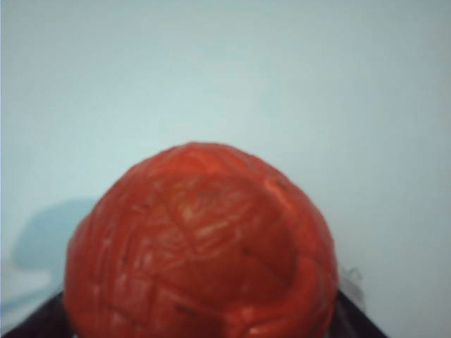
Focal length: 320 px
end effector centering move for the orange-red fruit: 3 millimeters to the right, 31 millimeters up
